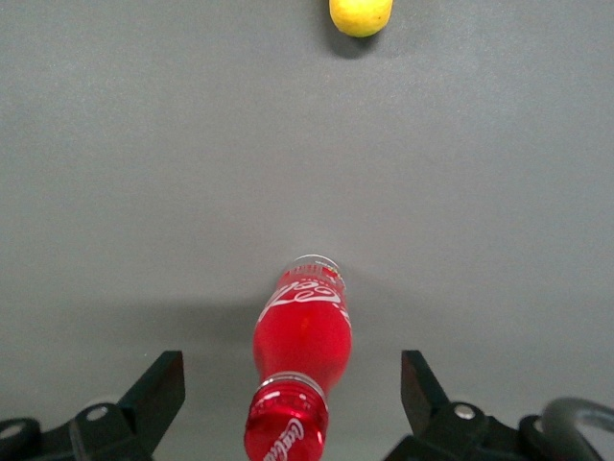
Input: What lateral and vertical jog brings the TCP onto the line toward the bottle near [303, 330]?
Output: Needs 0.6 cm right and 0.6 cm up to point at the bottle near [303, 330].
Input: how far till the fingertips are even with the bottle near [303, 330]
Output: That'd be 1.6 cm.
